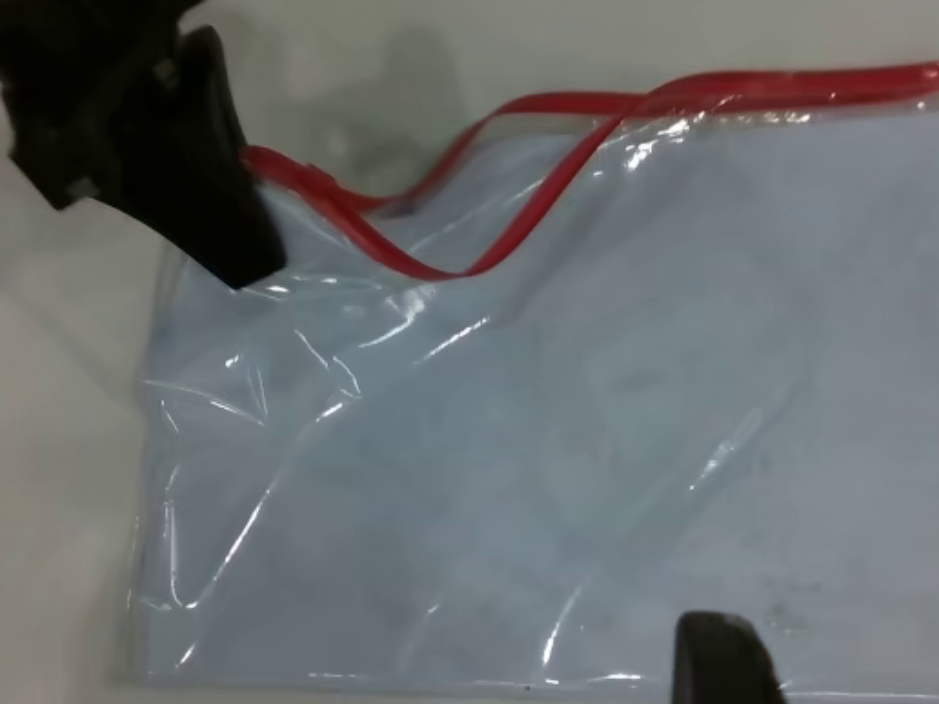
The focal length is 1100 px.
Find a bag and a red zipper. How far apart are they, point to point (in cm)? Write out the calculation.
Bag: pixel (692, 388), depth ≈ 40.1 cm
Red zipper: pixel (832, 88), depth ≈ 42.3 cm
Gap in the image plane ≈ 12.8 cm
Depth gap = 42.3 - 40.1 = 2.2 cm
Total distance = sqrt(gap in the image plane^2 + depth gap^2) = sqrt(12.8^2 + 2.2^2) = 13.0 cm
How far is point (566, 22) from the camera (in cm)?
45.5
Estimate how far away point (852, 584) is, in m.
0.37
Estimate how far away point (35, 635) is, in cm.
42.4
